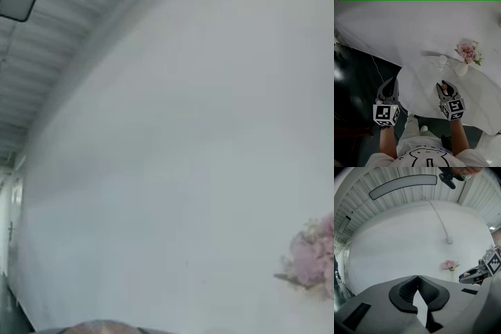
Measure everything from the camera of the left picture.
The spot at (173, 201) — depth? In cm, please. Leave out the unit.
63.2
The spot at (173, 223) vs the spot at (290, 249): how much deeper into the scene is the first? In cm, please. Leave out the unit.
30.5
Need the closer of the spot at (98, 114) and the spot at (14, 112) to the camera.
spot at (98, 114)
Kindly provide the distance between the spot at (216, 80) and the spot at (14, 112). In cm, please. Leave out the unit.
280.8
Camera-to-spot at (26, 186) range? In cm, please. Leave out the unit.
222.6
